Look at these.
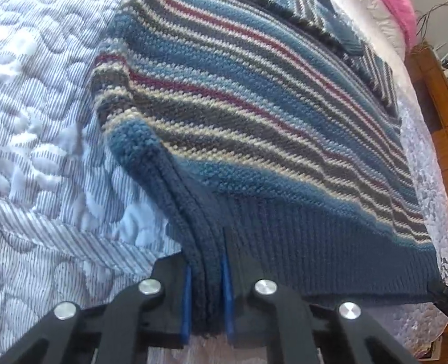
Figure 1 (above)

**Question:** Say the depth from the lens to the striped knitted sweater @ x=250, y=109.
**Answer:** roughly 220 mm

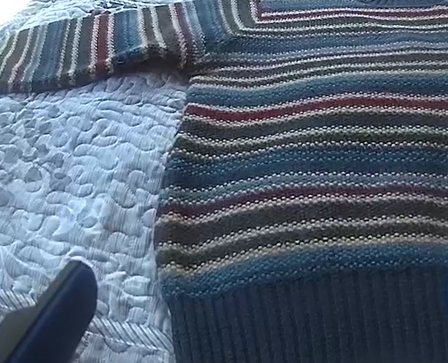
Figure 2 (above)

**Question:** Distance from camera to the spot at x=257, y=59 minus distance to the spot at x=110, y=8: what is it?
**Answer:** roughly -119 mm

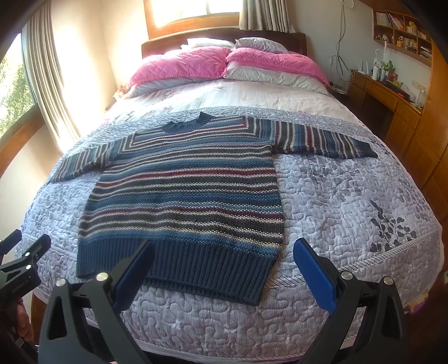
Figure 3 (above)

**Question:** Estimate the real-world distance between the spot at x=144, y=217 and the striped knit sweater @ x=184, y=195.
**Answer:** roughly 101 mm

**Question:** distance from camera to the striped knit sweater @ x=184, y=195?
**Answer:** roughly 368 mm

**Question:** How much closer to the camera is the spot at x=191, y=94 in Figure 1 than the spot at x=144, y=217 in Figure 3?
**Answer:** 146 mm

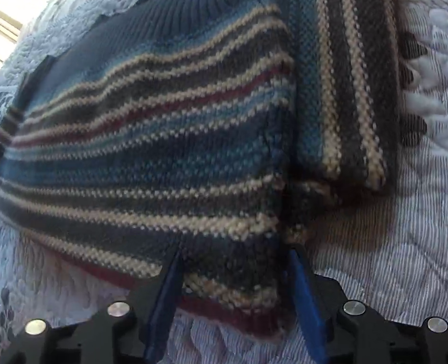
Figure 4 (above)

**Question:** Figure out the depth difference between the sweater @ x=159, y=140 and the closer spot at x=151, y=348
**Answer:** roughly 102 mm

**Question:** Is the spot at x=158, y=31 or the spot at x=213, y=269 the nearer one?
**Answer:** the spot at x=213, y=269

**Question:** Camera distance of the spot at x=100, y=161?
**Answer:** roughly 197 mm

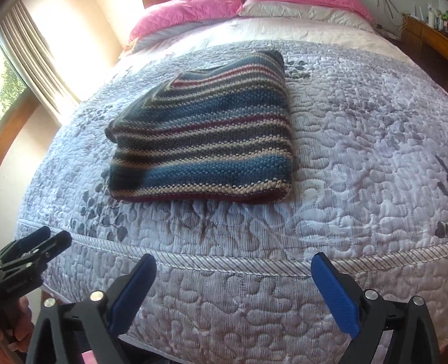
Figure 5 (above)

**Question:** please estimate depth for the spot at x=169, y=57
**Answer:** roughly 620 mm

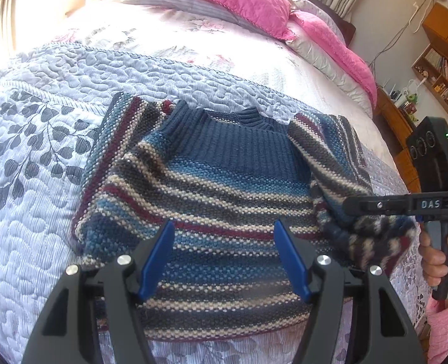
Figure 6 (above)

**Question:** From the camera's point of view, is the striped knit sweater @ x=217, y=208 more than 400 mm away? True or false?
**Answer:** false

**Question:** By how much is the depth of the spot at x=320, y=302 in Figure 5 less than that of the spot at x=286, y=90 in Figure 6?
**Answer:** 255 mm

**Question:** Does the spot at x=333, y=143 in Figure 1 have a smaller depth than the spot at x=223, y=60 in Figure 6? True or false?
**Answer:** true

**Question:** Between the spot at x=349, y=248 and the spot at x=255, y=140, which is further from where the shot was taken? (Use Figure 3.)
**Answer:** the spot at x=255, y=140

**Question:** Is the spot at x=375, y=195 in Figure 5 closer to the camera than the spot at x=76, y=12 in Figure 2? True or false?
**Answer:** true

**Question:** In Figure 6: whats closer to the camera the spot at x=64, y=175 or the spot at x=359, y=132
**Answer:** the spot at x=64, y=175

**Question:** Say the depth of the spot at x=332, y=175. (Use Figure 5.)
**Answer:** roughly 203 mm

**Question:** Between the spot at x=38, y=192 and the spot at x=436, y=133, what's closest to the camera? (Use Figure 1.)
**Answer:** the spot at x=38, y=192

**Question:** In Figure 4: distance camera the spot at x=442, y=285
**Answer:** roughly 101 mm

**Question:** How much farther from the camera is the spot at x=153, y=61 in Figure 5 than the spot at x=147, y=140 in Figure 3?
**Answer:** 97 mm

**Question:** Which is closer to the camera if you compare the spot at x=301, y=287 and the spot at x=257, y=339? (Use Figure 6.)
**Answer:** the spot at x=301, y=287

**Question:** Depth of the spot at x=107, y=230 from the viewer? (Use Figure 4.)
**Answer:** roughly 171 mm

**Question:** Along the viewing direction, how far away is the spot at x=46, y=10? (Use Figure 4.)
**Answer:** roughly 539 mm

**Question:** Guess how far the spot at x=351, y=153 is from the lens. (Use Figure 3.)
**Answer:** roughly 424 mm

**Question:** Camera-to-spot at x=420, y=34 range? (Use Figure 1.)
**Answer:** roughly 1706 mm

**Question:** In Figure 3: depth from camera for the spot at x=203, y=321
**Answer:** roughly 216 mm

